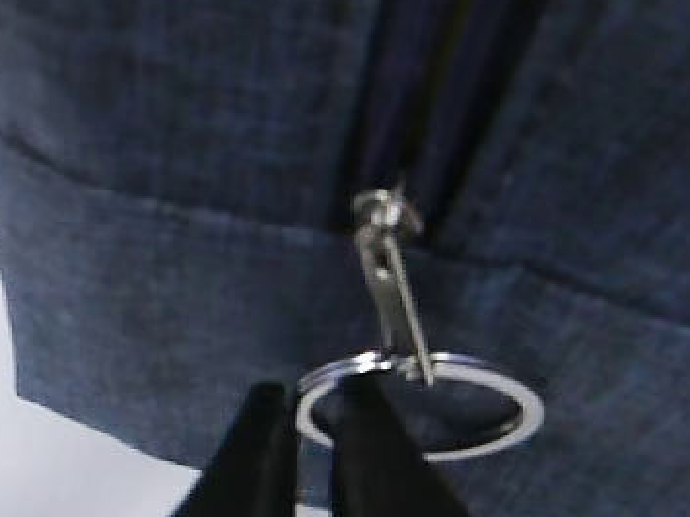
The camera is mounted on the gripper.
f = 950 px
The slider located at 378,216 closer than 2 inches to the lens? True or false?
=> false
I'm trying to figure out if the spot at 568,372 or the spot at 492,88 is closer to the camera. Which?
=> the spot at 492,88
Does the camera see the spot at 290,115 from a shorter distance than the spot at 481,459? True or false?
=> true
